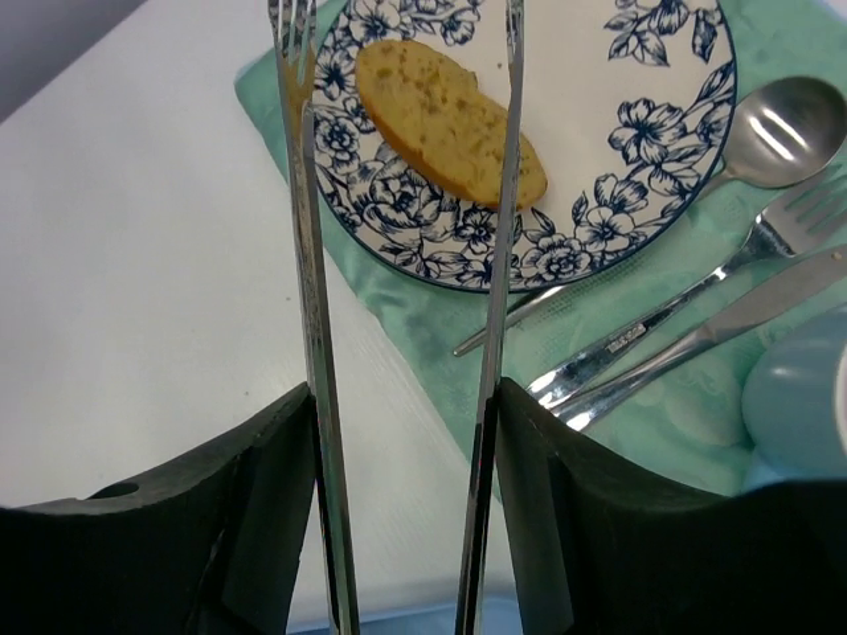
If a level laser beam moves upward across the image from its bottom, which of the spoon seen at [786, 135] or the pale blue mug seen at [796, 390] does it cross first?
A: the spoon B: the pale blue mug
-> B
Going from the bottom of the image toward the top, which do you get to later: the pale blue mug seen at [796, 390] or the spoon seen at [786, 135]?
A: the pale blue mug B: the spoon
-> B
